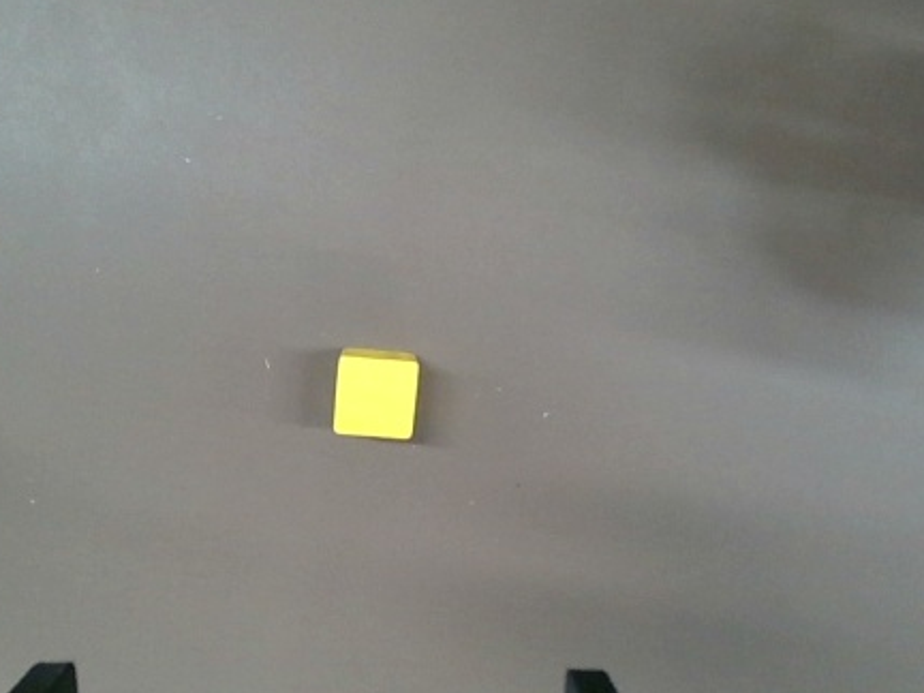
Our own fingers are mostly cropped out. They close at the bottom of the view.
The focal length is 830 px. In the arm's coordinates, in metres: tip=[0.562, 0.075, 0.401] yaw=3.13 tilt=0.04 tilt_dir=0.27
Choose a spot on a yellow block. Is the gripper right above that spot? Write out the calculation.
Yellow block: pixel (379, 394)
Going straight down, the gripper lands at: (381, 411)
Offset right in the picture ≈ -0.001 m
Offset up in the picture ≈ 0.011 m
Picture right, in the arm's axes = (cos(yaw), sin(yaw)) = (cos(3.13), sin(3.13)) = (-1.000, 0.012)
Picture up, in the arm's axes = (-sin(yaw), cos(yaw)) = (-0.012, -1.000)
Move = offset right × picture right + offset up × picture up = -0.001 × (-1.000, 0.012) + 0.011 × (-0.012, -1.000) = (0.001, -0.011) m
Target = tip + move = (0.562, 0.075) + (0.001, -0.011) = (0.563, 0.064) m
Length of the move = √(0.001² + (-0.011)²) = 0.011 m
Lined up (within 0.02 m)? 0.011 < 0.02, so yes
